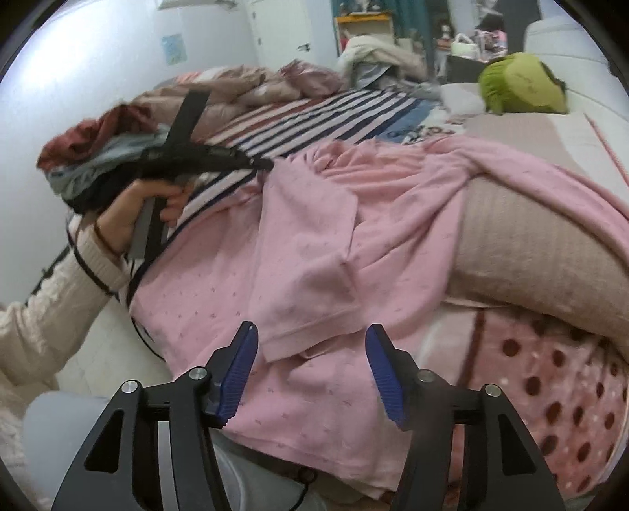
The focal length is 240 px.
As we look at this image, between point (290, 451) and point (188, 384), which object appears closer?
point (188, 384)

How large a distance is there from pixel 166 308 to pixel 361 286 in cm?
21.9

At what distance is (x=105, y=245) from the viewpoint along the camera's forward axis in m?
0.211

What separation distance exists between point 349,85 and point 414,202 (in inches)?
71.70

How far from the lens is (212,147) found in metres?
0.229

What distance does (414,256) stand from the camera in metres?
0.204

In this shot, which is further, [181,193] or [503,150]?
[181,193]

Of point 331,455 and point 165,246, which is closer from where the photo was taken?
point 331,455

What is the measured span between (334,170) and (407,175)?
0.117 meters

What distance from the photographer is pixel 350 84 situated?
1.448 metres

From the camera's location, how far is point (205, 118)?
2.414 feet

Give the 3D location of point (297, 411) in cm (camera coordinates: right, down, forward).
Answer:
(-1.0, 10.6, 15.5)

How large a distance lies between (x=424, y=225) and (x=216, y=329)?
8.67 inches

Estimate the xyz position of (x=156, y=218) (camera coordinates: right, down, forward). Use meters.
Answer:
(-0.186, -0.058, 0.243)

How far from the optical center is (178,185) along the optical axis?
0.803 feet

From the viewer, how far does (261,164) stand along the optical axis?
1.005 ft

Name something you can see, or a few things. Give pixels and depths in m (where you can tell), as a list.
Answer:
- garment (315,283): 0.178 m
- polka-dot blanket (550,374)
- beige pillow (531,236)

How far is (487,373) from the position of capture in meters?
0.138
